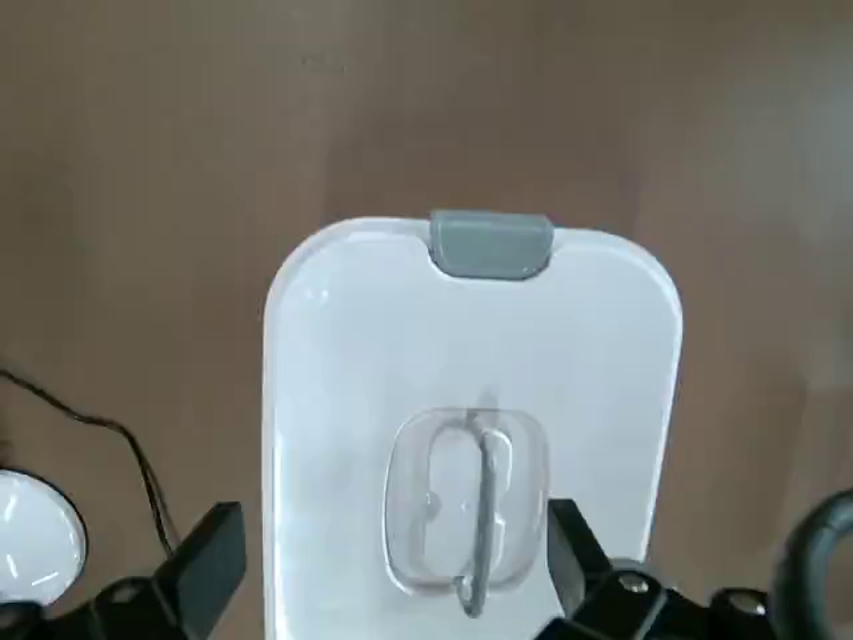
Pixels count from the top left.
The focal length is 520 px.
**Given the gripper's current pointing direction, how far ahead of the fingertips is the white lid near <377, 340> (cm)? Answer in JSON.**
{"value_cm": 12.0}

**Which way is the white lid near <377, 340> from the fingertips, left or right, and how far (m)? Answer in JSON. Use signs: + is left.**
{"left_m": 0.018}

